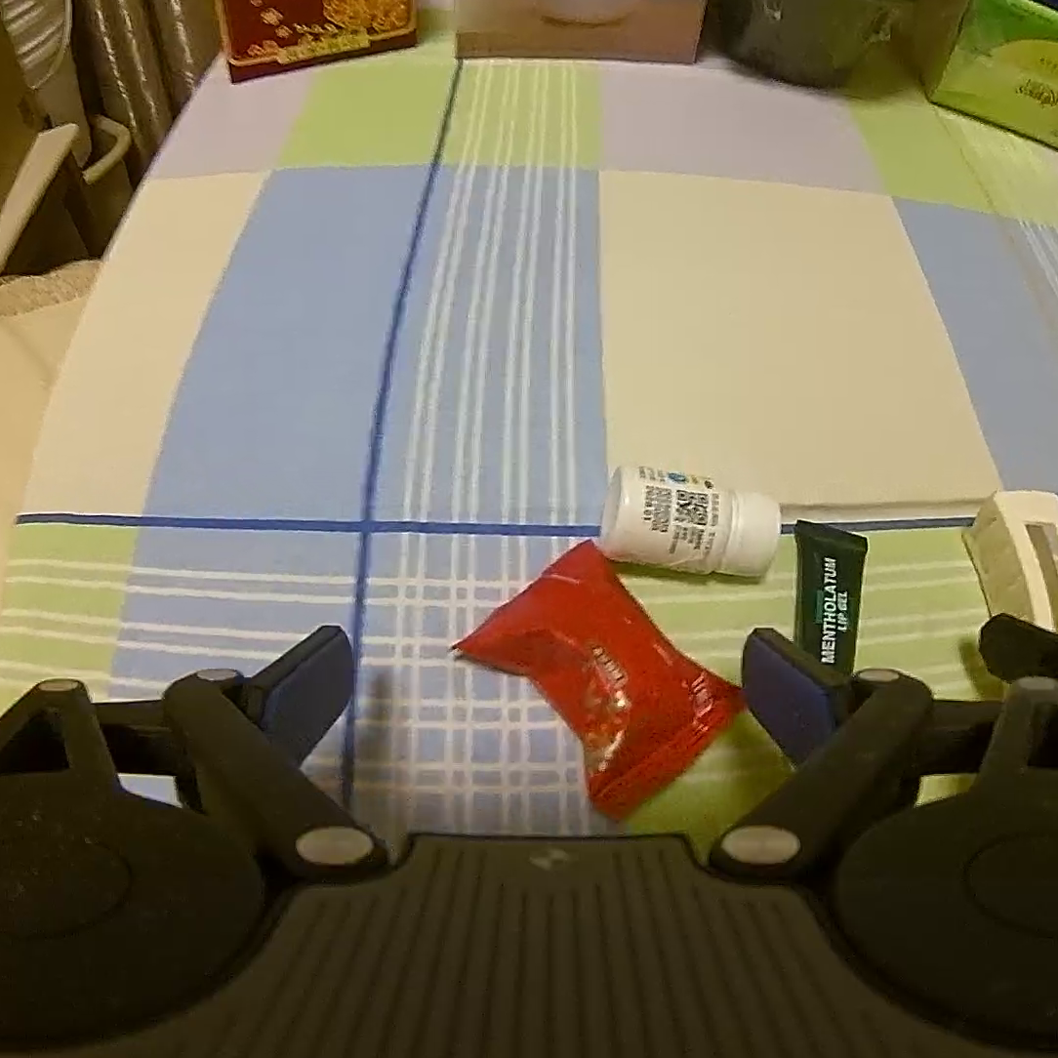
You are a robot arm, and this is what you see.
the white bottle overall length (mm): 49
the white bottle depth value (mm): 190
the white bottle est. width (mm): 26
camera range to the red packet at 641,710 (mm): 161
